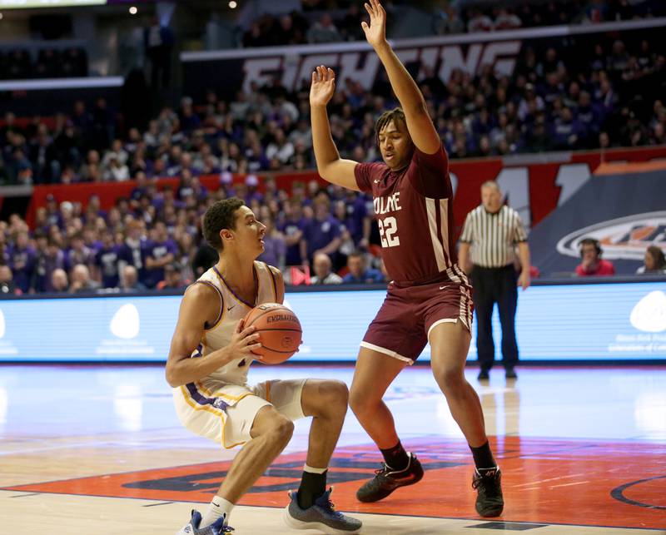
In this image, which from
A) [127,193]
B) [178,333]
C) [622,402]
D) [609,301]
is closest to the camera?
[178,333]

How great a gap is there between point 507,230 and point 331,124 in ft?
35.1

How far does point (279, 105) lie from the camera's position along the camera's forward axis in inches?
941

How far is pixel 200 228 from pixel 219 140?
5.48m

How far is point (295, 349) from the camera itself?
16.0 feet

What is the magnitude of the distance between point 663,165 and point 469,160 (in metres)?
3.23

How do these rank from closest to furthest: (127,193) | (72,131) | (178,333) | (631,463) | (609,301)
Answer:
(178,333) → (631,463) → (609,301) → (127,193) → (72,131)

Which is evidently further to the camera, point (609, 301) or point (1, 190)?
point (1, 190)

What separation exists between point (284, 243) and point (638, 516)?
11962mm

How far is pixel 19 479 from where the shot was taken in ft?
21.4

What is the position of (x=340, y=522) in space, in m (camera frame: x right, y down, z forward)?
(0.03, 1.11, 4.84)

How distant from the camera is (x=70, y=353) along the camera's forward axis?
16.3 meters

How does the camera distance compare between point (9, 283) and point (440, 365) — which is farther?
point (9, 283)

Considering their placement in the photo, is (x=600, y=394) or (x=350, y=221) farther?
(x=350, y=221)

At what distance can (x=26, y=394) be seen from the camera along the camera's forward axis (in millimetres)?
12242

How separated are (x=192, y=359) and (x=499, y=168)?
14.4 metres

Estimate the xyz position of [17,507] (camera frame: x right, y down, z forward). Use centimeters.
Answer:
(-158, 120, 556)

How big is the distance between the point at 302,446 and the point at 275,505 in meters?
2.30

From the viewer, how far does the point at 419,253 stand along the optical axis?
5512 mm

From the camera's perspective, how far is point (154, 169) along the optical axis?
74.0ft

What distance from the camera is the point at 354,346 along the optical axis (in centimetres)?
1430

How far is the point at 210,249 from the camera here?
14609 mm

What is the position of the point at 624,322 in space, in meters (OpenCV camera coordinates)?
(3.45, 0.65, 13.15)
